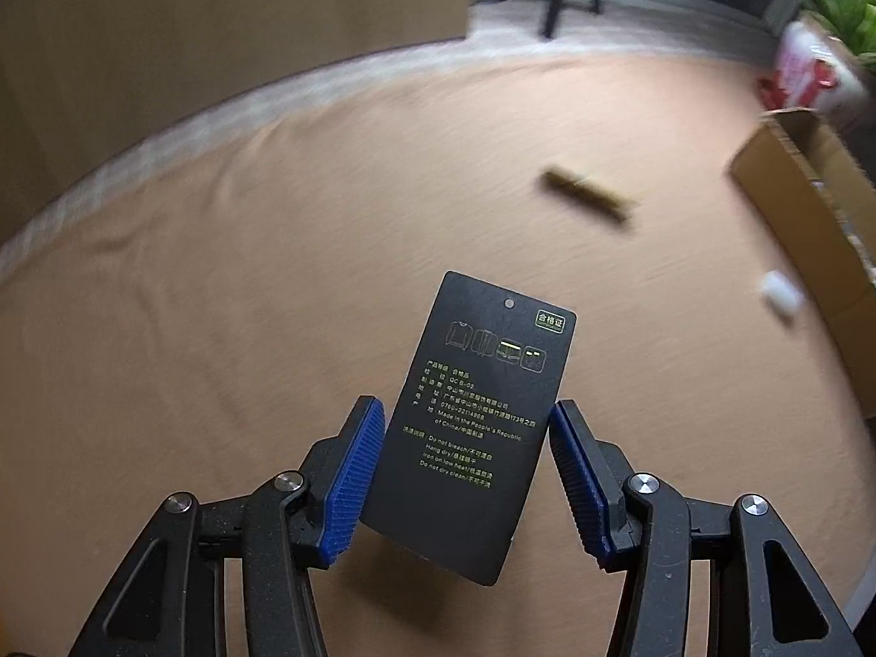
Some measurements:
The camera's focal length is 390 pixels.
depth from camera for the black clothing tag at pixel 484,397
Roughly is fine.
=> Looks like 12 centimetres.
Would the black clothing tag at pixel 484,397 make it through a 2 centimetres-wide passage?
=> No
